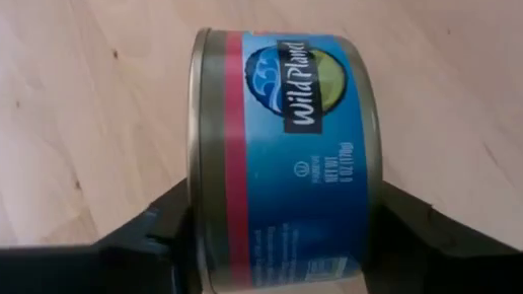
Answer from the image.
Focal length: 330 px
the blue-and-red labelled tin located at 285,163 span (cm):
6.6
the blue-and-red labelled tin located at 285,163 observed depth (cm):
7.4
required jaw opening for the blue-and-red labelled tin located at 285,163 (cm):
4.5
